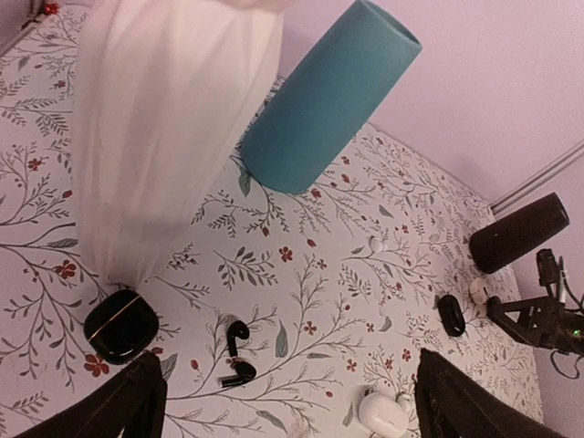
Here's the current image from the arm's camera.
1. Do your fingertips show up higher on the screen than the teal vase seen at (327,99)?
No.
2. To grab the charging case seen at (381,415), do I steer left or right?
For alignment with the charging case seen at (381,415), the direction of travel is right.
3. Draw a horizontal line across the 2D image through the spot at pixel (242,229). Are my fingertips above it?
No.
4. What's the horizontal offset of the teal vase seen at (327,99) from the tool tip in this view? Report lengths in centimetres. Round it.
Measured sideways from the fingers, the position of the teal vase seen at (327,99) is 3 cm to the right.
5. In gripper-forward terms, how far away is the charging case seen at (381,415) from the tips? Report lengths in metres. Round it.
Looking down the gripper's axis, the fingertips are behind the charging case seen at (381,415) by 0.08 m.
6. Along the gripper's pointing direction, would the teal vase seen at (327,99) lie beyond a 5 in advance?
yes
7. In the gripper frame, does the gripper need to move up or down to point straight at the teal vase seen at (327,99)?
To aim directly at the teal vase seen at (327,99), the end effector must shift, in its own frame, up.
